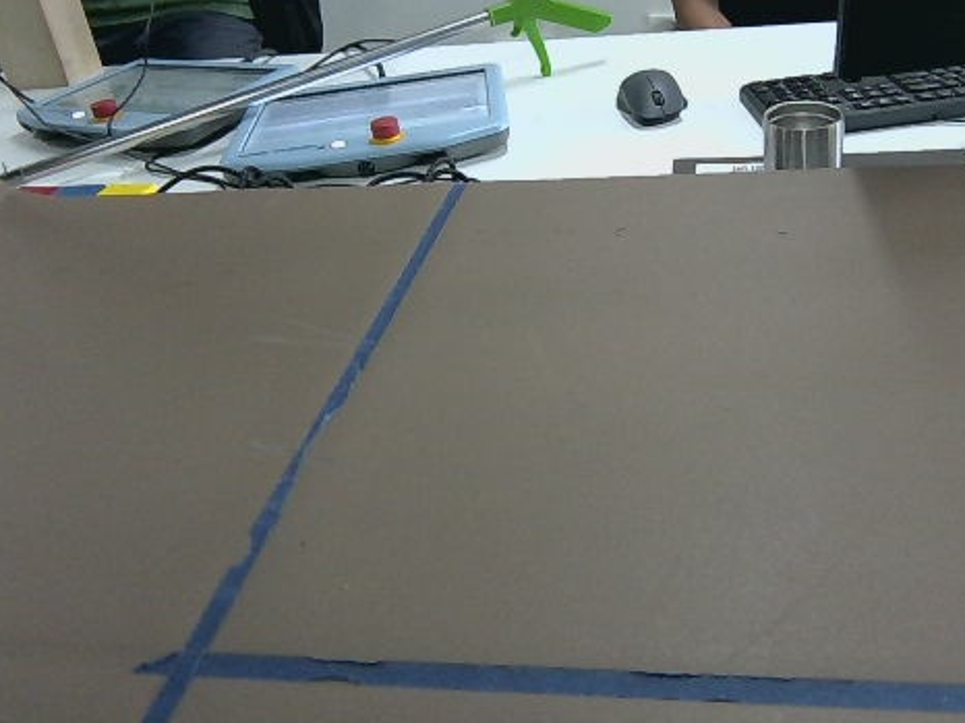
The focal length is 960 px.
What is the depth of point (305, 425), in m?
0.456
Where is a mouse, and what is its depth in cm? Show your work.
Location: (651, 96)
Opposite edges: (624, 112), (677, 83)
Apparent span = √((677 − 624)² + (112 − 83)²) = 60 px
Actual span ≈ 6.5 cm
Depth = focal length × actual span / apparent span = 960 × 6.5 / 60 = 104.0 cm
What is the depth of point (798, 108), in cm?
70.1
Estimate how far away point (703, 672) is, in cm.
31.7
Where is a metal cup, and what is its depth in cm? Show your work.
Location: (802, 131)
Opposite edges: (765, 135), (841, 135)
Apparent span = 841 − 765 = 76 px
Actual span ≈ 5.3 cm
Depth = focal length × actual span / apparent span = 960 × 5.3 / 76 = 66.9 cm
